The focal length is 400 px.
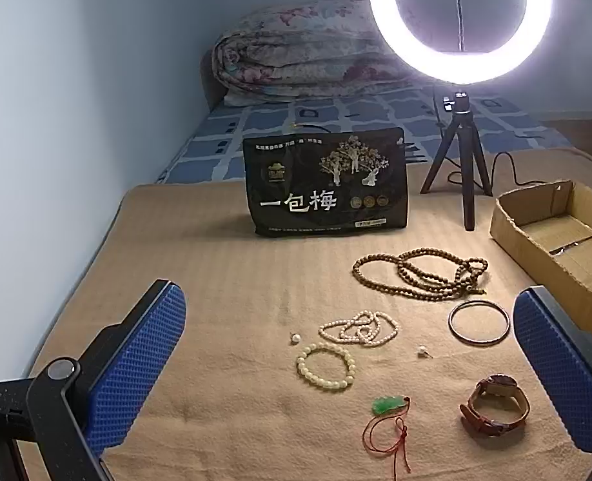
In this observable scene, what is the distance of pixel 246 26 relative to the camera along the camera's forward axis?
114.6 cm

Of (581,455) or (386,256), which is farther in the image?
(386,256)

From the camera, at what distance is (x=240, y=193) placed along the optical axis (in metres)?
0.74

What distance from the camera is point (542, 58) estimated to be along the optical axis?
1.60 meters

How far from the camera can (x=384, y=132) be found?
0.54m

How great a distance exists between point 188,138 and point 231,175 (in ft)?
1.11

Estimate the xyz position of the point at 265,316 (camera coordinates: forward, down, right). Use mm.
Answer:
(476, 92, -38)

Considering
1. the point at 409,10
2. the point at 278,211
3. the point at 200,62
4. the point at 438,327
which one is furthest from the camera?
the point at 200,62

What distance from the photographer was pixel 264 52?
3.899 ft

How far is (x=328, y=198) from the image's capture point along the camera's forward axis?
1.918ft

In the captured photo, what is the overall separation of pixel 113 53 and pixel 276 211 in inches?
18.15

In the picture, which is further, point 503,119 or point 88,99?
point 503,119

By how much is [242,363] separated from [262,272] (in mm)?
158

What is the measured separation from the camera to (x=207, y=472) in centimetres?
31.4

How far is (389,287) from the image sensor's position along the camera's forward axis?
0.48m

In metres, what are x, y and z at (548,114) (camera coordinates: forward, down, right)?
(1.776, -0.652, 1.377)

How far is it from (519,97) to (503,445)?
197.6 cm
